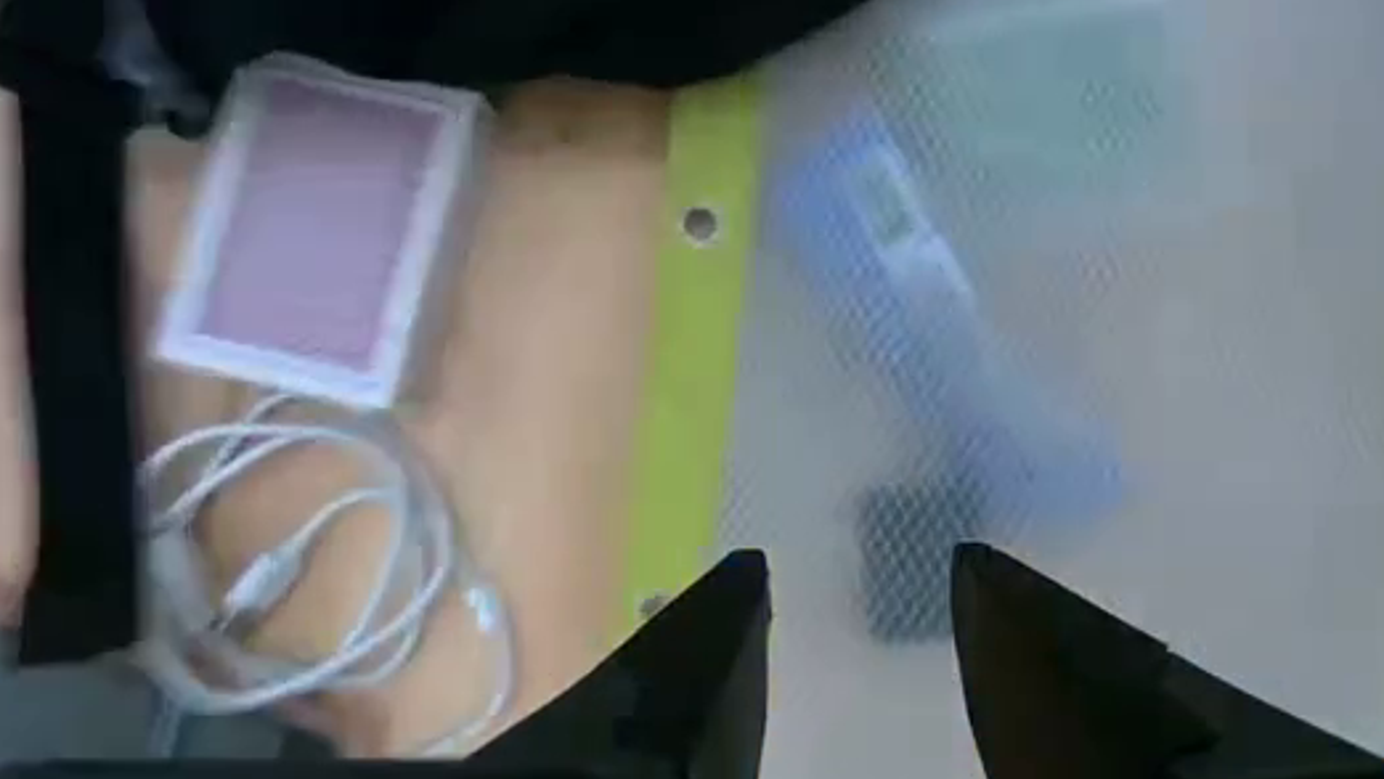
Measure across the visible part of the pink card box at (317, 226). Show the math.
Actual span ≈ 6.9 cm
Edges: (200, 193), (442, 261)
Span in the image = √((442 - 200)² + (261 - 193)²) = 251 px
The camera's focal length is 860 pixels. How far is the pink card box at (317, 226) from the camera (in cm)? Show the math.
Distance from the camera = focal length · actual span / span in the image = 860 · 6.9 / 251 = 23.6 cm
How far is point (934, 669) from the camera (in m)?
0.24
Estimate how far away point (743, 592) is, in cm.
8.9
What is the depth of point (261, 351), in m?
0.23
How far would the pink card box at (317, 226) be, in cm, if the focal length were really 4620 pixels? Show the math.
Distance from the camera = focal length · actual span / span in the image = 4620 · 6.9 / 251 = 127.0 cm
